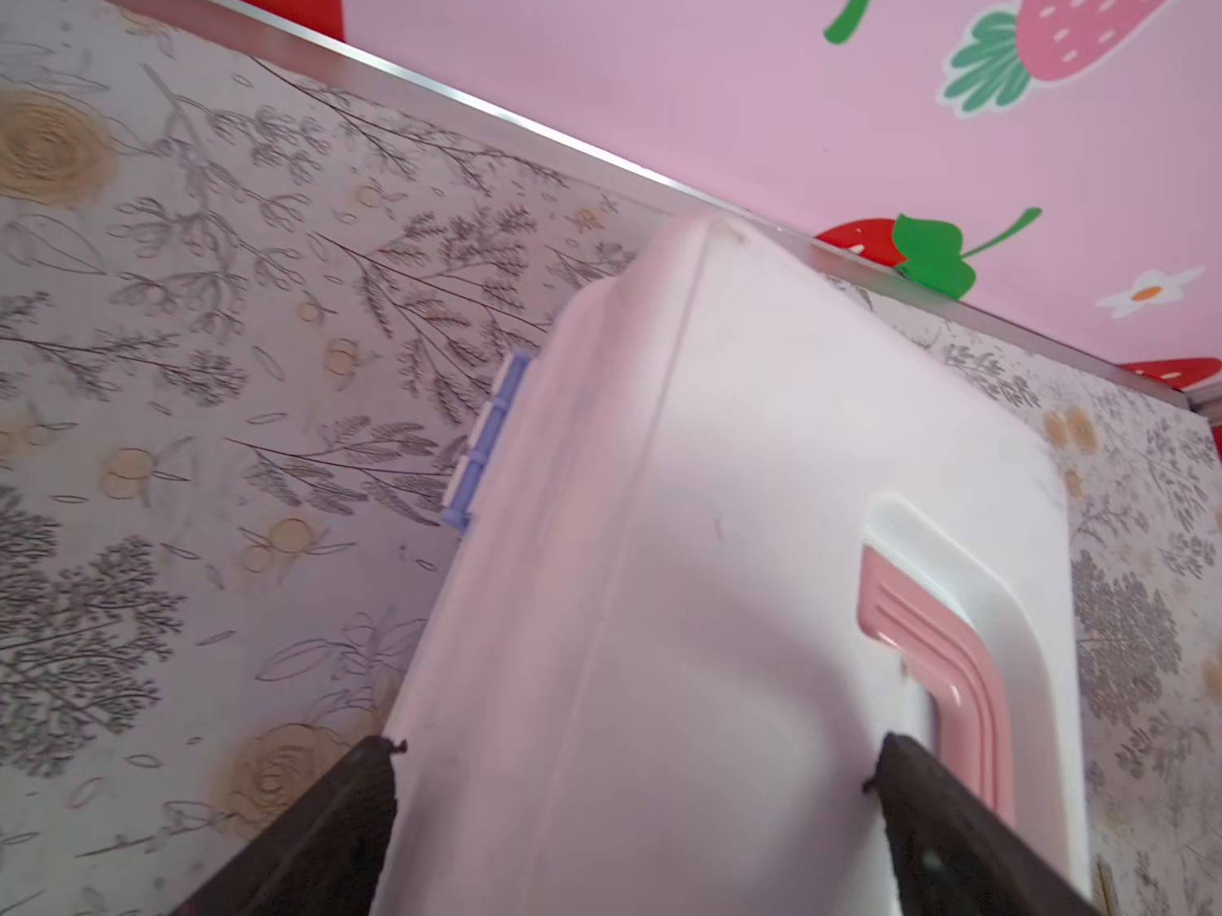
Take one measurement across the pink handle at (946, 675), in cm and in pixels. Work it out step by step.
True span: about 6.2 cm
Opposite edges: (869, 547), (1012, 785)
Span in the image = sqrt((1012 - 869)^2 + (785 - 547)^2) = 278 px
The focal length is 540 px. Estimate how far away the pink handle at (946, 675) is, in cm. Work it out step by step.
Distance from the camera = focal length * true span / span in the image = 540 * 6.2 / 278 = 12.0 cm
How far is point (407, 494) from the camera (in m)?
0.199
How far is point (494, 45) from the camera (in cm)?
25.6
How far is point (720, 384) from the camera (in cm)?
11.4
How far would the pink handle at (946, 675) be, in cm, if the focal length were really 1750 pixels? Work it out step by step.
Distance from the camera = focal length * true span / span in the image = 1750 * 6.2 / 278 = 39.0 cm
